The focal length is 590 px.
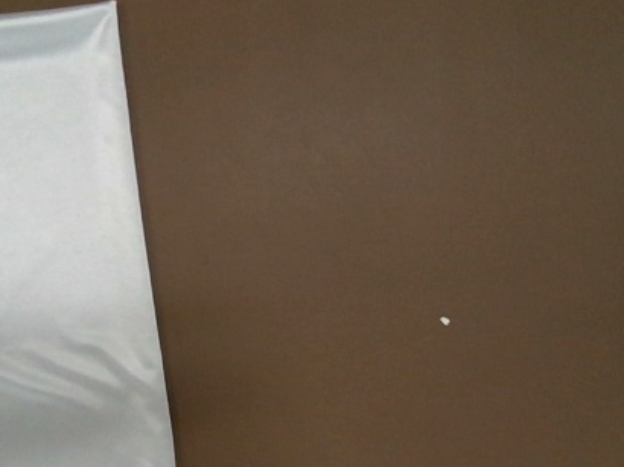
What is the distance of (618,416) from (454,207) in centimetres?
30.0

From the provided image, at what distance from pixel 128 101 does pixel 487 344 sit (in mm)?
450

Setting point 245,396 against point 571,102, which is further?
point 571,102

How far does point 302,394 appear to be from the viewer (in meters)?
0.614

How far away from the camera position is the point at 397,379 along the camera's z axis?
24.79 inches

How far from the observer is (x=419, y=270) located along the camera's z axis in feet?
2.063

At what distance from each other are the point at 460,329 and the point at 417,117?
225 mm

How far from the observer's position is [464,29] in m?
0.627

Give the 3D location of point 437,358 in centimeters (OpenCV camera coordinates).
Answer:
(13.3, 13.4, 63.5)

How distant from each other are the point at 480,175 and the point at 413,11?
0.586 ft

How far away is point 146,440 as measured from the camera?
1.930ft

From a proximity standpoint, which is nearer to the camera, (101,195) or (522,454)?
(101,195)

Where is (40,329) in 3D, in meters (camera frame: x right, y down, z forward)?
(-0.276, 0.097, 0.569)

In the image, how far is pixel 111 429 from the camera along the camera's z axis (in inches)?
22.95

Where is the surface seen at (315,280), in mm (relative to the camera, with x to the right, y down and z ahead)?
(3, 49, 613)

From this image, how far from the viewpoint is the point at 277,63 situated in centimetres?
60.0

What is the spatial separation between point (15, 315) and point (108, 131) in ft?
0.685

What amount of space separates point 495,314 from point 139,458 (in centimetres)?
40.7

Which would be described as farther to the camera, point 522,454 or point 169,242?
point 522,454

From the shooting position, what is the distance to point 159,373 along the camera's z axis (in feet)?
1.930

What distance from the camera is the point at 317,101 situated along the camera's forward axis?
0.608 metres
